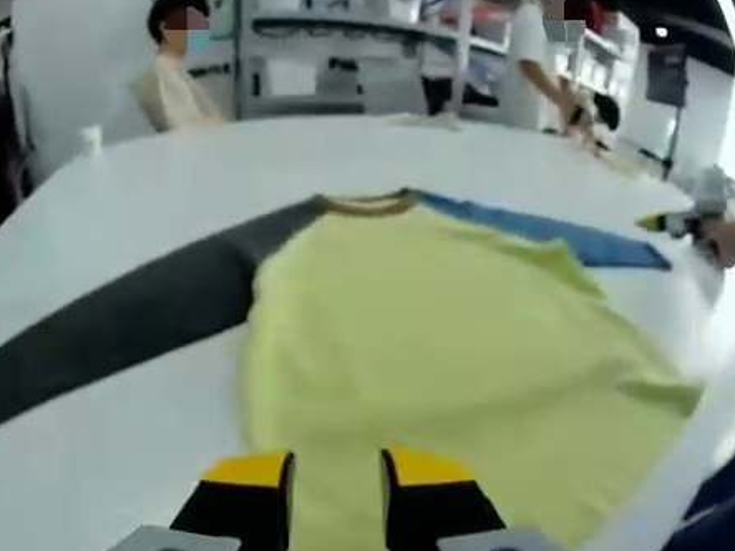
- From this vantage point, how far off is the grey sleeve seen at 113,331?
(1) 5.0 in
(2) 1.6 in
(3) 2.8 in
(4) 8.8 in
- (4) 8.8 in
- Tell me how far into the scene the white cup seen at 92,138 sits, measured from the camera.
(1) 11.8 in
(2) 25.9 in
- (2) 25.9 in
- Guess how far the surface at 505,133 is from the lens.
(1) 45.8 in
(2) 99.4 in
(3) 67.5 in
- (1) 45.8 in
- closer one? the blue sleeve seen at 545,233 / the surface at 239,269
(1) the blue sleeve seen at 545,233
(2) the surface at 239,269
- (2) the surface at 239,269
- depth from camera for the white table seen at 131,195
(1) 17.9 in
(2) 7.1 in
(3) 11.3 in
(4) 4.5 in
- (1) 17.9 in
